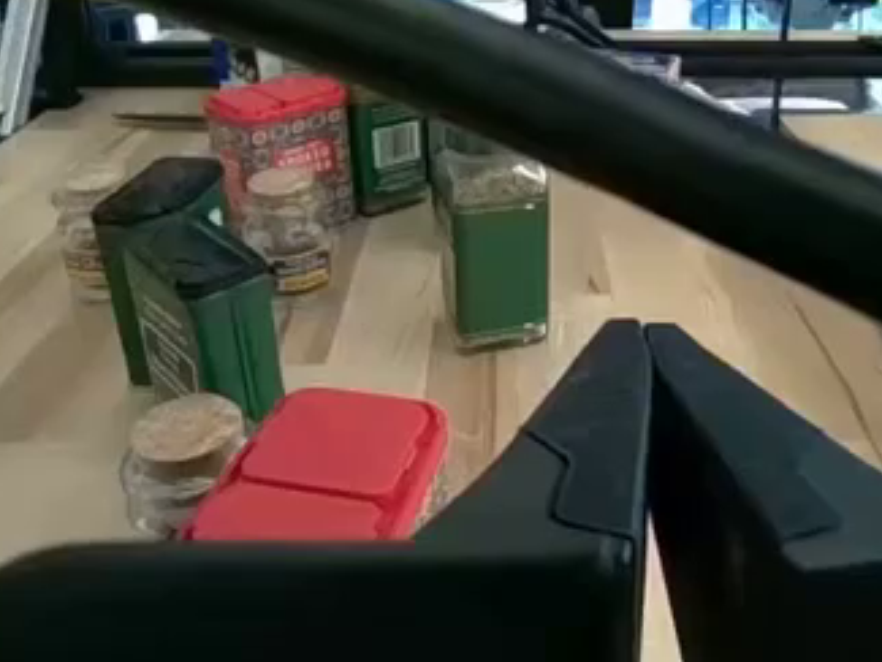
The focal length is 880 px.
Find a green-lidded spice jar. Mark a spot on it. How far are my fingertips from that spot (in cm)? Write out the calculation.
Where the fingertips would meet: pixel (649, 357), depth ≈ 10.9 cm
Green-lidded spice jar: pixel (495, 191), depth ≈ 36.0 cm
Forward = object depth − fingertip depth = 36.0 − 10.9 = 25.1 cm
Right of the fingertips ≈ -3.9 cm
Down from the fingertips ≈ -2.6 cm
Distance = √(forward² + right² + down²) = √(25.1² + (-3.9)² + (-2.6)²) = 25.5 cm
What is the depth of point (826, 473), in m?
0.07
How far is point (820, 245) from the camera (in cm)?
4.1
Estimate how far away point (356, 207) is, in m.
0.51
